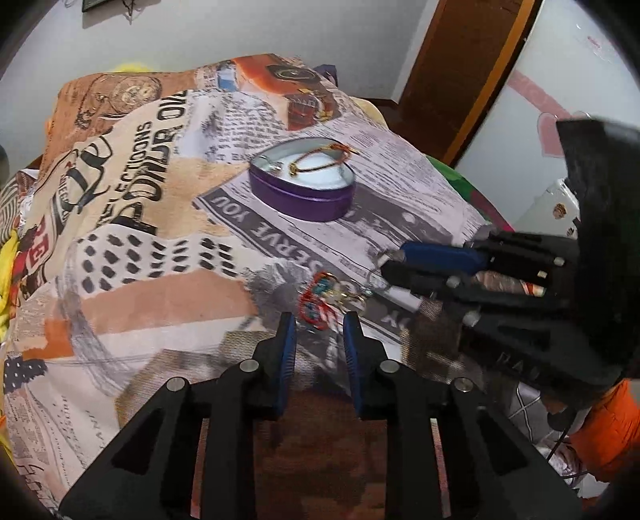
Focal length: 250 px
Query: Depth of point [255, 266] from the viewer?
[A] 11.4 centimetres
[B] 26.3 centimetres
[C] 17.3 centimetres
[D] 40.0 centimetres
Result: C
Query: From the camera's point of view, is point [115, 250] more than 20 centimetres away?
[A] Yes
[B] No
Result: B
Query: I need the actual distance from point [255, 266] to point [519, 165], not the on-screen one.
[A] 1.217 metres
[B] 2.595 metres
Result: A
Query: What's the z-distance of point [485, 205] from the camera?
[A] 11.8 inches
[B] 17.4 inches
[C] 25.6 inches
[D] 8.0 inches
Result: A
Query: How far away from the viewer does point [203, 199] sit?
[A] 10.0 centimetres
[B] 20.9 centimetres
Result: B
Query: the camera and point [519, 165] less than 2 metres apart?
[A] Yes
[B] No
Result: A
